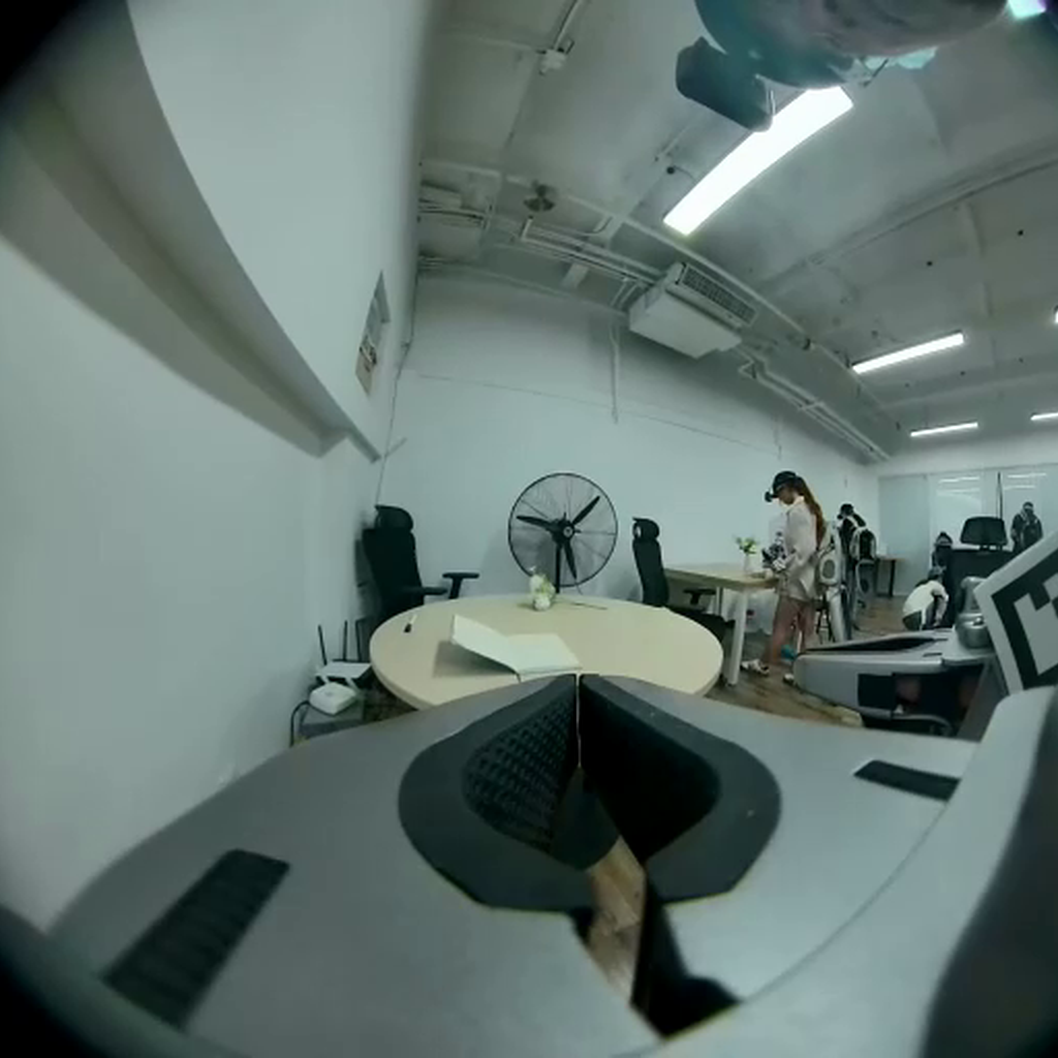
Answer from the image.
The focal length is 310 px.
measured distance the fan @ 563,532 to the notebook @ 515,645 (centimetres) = 140.2
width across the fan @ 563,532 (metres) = 0.808
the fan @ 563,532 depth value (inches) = 83.9
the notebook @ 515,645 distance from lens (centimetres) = 74.8
